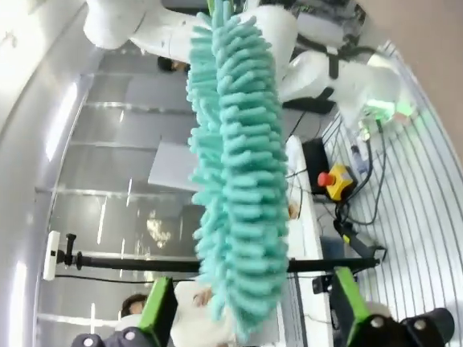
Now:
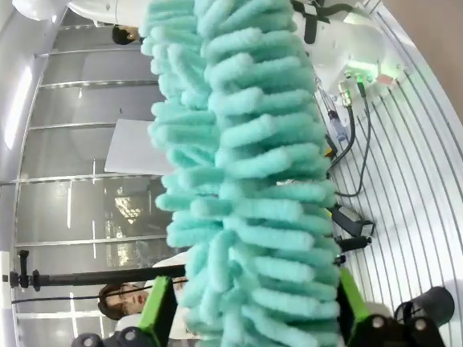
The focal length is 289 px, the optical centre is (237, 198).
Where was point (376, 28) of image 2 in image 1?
[394, 70]
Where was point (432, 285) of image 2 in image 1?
[435, 306]
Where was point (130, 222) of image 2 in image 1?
[159, 245]
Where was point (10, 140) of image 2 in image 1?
[50, 151]
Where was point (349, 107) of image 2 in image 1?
[367, 142]
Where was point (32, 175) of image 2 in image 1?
[69, 186]
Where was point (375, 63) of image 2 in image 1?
[392, 101]
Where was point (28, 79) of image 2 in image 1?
[73, 95]
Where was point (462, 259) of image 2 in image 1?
[462, 281]
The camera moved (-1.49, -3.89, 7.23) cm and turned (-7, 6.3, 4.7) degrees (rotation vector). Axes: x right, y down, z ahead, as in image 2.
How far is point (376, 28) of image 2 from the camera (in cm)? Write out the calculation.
Same point in image 1: (394, 70)
Lens distortion: too large to triangulate
Depth by eye ≈ 51.6 cm
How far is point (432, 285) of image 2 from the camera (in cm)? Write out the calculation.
Same point in image 1: (435, 306)
Lens distortion: too large to triangulate
Depth by eye ≈ 45.2 cm
